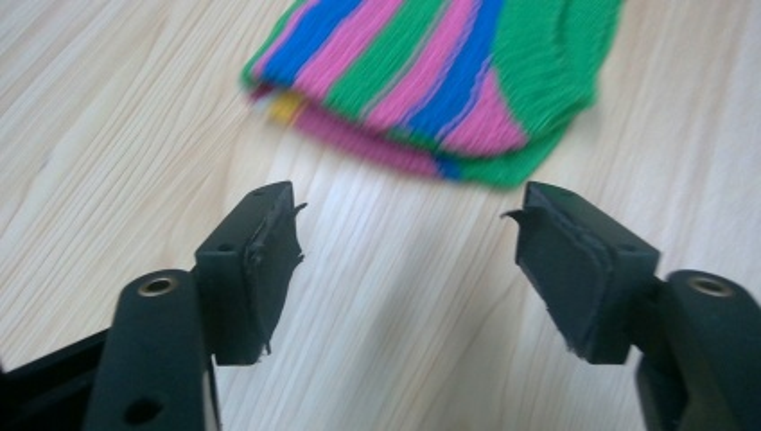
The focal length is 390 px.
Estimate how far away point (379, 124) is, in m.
0.151
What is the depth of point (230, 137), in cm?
17.8
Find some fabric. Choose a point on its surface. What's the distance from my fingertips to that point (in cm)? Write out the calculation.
Where the fingertips would meet: pixel (413, 241), depth ≈ 11.4 cm
Fabric: pixel (440, 85), depth ≈ 15.1 cm
Forward = object depth - fingertip depth = 15.1 - 11.4 = 3.7 cm
Right of the fingertips ≈ 1.4 cm
Down from the fingertips ≈ -5.8 cm
Straight-line distance = √(forward² + right² + down²) = √(3.7² + 1.4² + (-5.8)²) = 7.0 cm
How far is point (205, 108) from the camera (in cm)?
18.9
